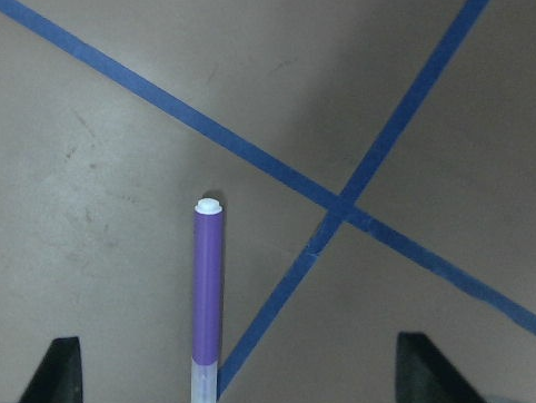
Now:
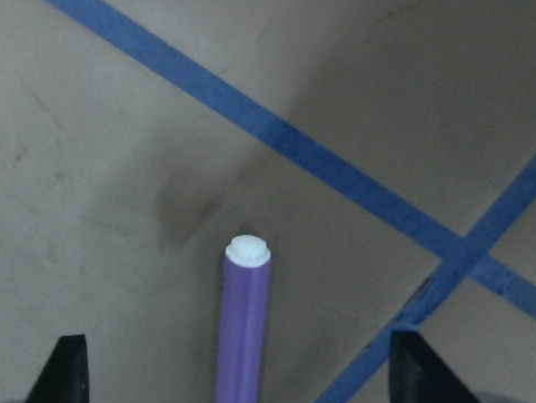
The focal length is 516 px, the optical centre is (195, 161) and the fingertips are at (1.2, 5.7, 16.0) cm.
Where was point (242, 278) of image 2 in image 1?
[204, 222]
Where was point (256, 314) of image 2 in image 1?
[211, 245]
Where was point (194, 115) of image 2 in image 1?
[173, 126]
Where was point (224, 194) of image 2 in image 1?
[192, 173]
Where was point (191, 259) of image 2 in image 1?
[174, 216]
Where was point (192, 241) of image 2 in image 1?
[175, 203]
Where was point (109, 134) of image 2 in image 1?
[123, 139]
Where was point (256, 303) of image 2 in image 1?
[213, 238]
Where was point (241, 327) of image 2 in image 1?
[206, 255]
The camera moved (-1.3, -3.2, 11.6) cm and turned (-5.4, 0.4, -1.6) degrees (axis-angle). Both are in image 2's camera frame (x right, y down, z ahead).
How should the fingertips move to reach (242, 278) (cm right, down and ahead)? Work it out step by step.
In image 1: (204, 222)
Lens distortion: small
With the camera's turn undone = (204, 222) rotated by (5.4, -0.4, 1.6) degrees = (199, 173)
Disparity in y = 173 - 278 = -105 px
Pixels from centre = 173 - 161 = 12 px
Depth = (focal length · move down - pixels from centre · move ahead) / disparity = (516 · (-3.2) - 12 · 11.6) / (-105) = (-1651.2 - 139.2) / (-105) = -1790.4 / (-105) = 17.1 cm
Right of the camera = (x - centre x) · depth / focal length = (242 - 195) · 17.1 / 516 = 1.6 cm
Down from the camera = (y - centre y) · depth / focal length = (278 - 161) · 17.1 / 516 = 3.9 cm
Offset = (right, down, depth) - fingertips = (1.6, 3.9, 17.1) - (1.2, 5.7, 16.0) = (0.4, -1.8, 1.1) cm
Would the fingertips close on that exact spot? maybe
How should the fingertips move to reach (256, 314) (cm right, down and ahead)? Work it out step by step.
In image 1: (211, 245)
Lens distortion: small
With the camera's turn undone = (211, 245) rotated by (5.4, -0.4, 1.6) degrees = (206, 196)
Disparity in y = 196 - 314 = -118 px
Pixels from centre = 196 - 161 = 35 px
Depth = (focal length · move down - pixels from centre · move ahead) / disparity = (516 · (-3.2) - 35 · 11.6) / (-118) = (-1651.2 - 406) / (-118) = -2057.2 / (-118) = 17.4 cm
Right of the camera = (x - centre x) · depth / focal length = (256 - 195) · 17.4 / 516 = 2.1 cm
Down from the camera = (y - centre y) · depth / focal length = (314 - 161) · 17.4 / 516 = 5.2 cm
Offset = (right, down, depth) - fingertips = (2.1, 5.2, 17.4) - (1.2, 5.7, 16.0) = (0.9, -0.5, 1.4) cm
Would the fingertips close on that exact spot? no
